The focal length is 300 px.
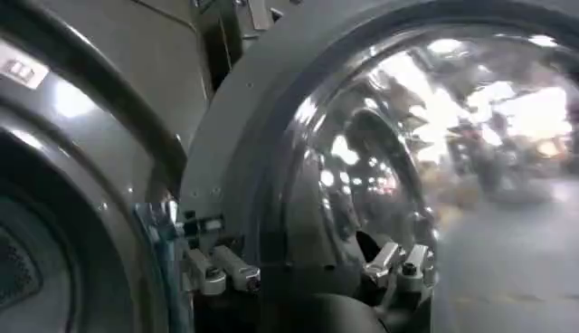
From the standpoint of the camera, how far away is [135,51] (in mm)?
310

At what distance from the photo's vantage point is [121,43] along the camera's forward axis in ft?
0.989

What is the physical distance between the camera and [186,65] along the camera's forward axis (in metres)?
0.353

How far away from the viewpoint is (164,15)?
35.0cm

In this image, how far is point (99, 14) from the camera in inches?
11.60

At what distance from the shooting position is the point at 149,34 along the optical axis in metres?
0.329

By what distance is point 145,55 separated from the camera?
12.48 inches

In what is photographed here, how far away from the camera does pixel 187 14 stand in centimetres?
37.6
